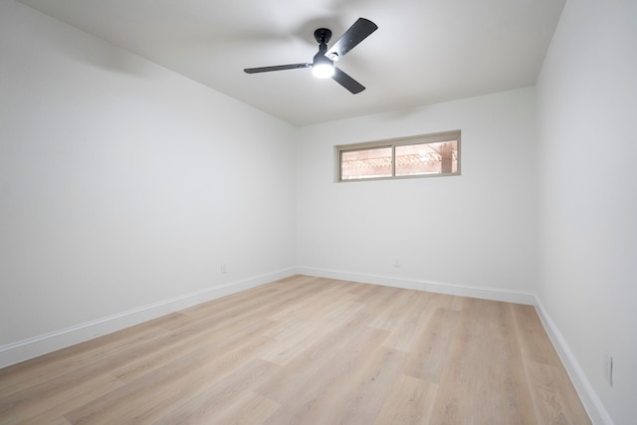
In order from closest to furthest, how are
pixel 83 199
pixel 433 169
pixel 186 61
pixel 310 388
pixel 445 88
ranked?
pixel 310 388 → pixel 83 199 → pixel 186 61 → pixel 445 88 → pixel 433 169

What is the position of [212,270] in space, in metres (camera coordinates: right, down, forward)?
(-1.23, 0.67, 3.20)

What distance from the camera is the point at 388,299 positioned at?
3.21 meters

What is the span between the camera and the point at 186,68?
8.93 feet

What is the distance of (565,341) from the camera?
182 cm

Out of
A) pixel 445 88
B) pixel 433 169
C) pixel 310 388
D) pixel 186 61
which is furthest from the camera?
pixel 433 169

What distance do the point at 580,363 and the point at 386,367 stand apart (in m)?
1.06

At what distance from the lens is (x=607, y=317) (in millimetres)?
1199

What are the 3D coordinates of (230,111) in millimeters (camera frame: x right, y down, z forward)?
(-1098, -1253, 3432)

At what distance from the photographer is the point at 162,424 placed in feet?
4.21

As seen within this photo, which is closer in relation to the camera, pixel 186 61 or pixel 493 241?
pixel 186 61

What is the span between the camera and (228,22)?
205cm

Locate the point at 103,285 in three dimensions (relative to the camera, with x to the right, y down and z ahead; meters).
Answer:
(-1.77, 0.60, 2.26)

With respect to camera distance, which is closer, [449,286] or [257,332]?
[257,332]

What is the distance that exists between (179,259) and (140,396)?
1.54 m

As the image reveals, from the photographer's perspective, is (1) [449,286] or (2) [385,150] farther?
(2) [385,150]

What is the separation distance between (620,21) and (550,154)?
1.45 m

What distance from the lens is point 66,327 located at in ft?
6.73

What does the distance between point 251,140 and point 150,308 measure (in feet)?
7.57

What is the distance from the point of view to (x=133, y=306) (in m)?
2.47

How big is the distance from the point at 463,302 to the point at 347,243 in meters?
1.68

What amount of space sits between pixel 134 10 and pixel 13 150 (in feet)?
4.12

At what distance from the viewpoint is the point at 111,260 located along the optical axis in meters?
2.32
